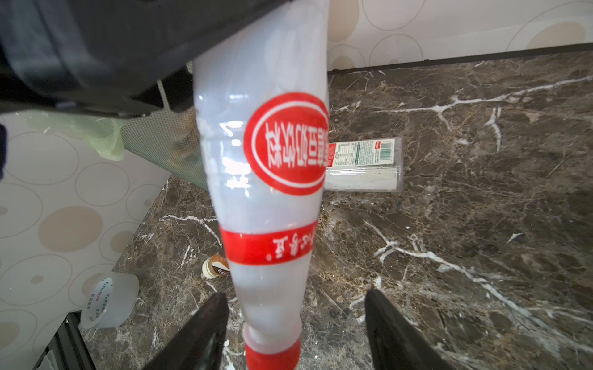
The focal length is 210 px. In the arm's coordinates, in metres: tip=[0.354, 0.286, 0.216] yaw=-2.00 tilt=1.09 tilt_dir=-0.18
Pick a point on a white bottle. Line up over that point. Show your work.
White bottle: pixel (267, 199)
Where the gripper would land: (296, 301)
Offset right in the picture ≈ 0.009 m, ignoring height (the point only appears left of the landing spot because of the viewpoint)
Offset up in the picture ≈ 0.026 m
Picture right, in the arm's axes = (cos(yaw), sin(yaw)) = (cos(-2.00), sin(-2.00)) = (-0.416, -0.909)
Picture up, in the arm's axes = (-sin(yaw), cos(yaw)) = (0.909, -0.416)
Move = offset right × picture right + offset up × picture up = 0.009 × (-0.416, -0.909) + 0.026 × (0.909, -0.416) = (0.020, -0.019) m
New position = tip + move = (0.354, 0.286) + (0.020, -0.019) = (0.374, 0.267) m
Length of the move = √(0.020² + (-0.019)²) = 0.028 m
Lined up to begin with (within 0.02 m)? 0.028 ≥ 0.02, so no
